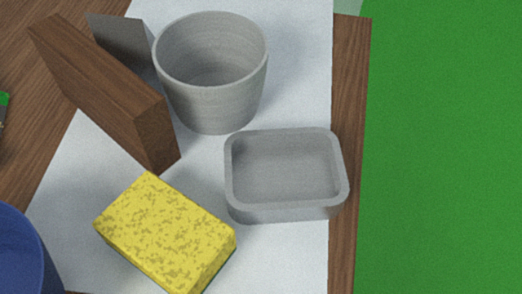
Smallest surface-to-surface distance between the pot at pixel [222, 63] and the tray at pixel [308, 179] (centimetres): 1.7 centimeters
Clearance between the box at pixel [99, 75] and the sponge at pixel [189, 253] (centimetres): 1.3 centimeters
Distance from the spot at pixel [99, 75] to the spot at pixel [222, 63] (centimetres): 15.8 centimeters
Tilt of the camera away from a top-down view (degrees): 35°
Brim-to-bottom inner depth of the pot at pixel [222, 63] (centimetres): 7.7 centimeters
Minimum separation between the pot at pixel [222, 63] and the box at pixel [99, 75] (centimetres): 2.2 centimeters
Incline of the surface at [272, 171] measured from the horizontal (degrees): 0°
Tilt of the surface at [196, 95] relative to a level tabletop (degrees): 88°
